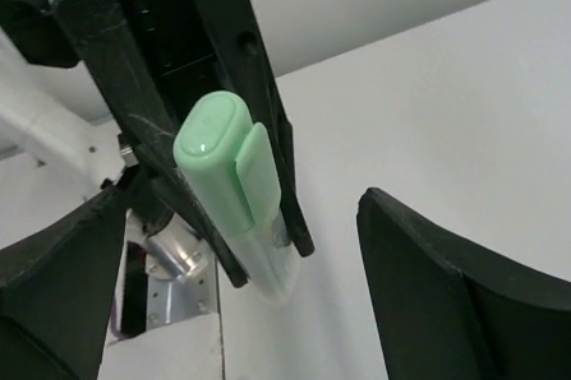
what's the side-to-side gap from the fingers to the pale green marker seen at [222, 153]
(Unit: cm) Left by 0.4 cm
